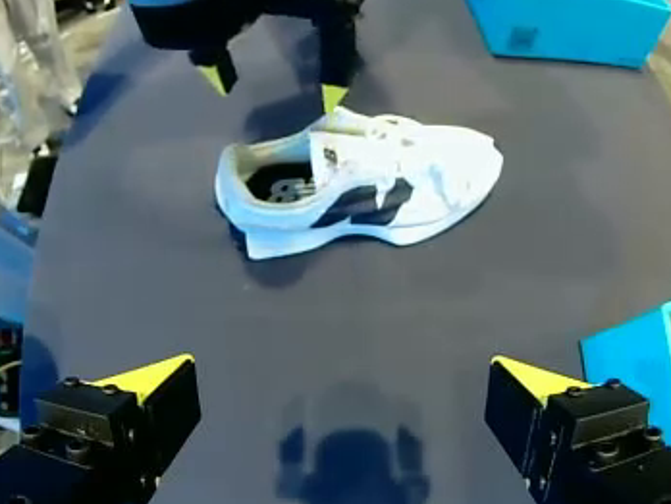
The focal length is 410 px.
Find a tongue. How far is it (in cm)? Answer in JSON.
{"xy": [336, 151], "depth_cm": 34.7}
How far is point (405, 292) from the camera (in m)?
0.396
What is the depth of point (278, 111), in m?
0.498
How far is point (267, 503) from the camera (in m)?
0.307
